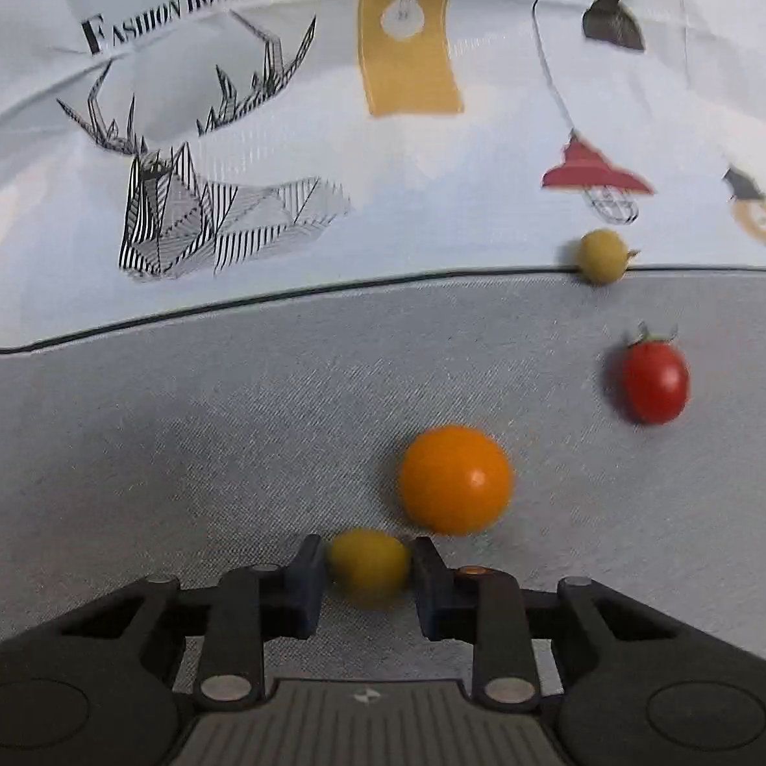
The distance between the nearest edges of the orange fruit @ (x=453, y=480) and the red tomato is 0.06 m.
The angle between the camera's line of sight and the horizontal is 63 degrees.
